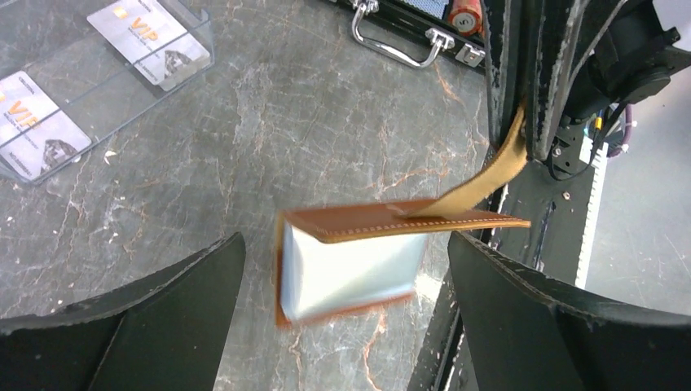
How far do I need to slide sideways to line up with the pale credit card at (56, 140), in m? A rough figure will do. 0.24 meters to the left
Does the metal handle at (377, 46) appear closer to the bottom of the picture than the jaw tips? no
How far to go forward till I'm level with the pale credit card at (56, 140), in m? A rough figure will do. 0.14 meters
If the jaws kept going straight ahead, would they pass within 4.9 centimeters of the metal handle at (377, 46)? no
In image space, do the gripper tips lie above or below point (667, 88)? below
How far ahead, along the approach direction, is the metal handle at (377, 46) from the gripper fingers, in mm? 310 millimeters
